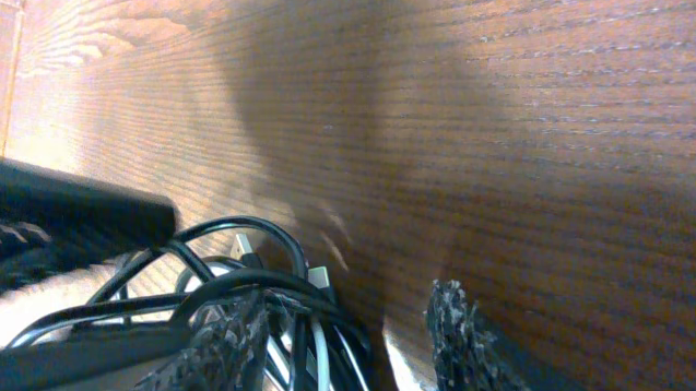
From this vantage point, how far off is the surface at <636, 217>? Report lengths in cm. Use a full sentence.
The distance from the camera to the surface at <636, 217> is 7.4 cm.
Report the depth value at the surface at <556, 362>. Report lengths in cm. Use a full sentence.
The surface at <556, 362> is at a depth of 8.0 cm.
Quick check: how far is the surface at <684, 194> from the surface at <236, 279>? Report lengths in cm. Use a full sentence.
The 3D distance between the surface at <684, 194> and the surface at <236, 279> comes to 10.6 cm.
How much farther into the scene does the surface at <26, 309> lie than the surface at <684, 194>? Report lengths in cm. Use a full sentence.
Measured from the camera, the surface at <26, 309> sits behind the surface at <684, 194> by 34.6 cm.
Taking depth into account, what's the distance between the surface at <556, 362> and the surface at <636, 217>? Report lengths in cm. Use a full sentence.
From the surface at <556, 362> to the surface at <636, 217> it is 3.6 cm.
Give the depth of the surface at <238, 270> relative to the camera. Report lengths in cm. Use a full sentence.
Looking through the camera, the surface at <238, 270> is about 10.4 cm away.
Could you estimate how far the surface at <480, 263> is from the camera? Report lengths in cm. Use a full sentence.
Measured from the camera, the surface at <480, 263> is 9.3 cm away.
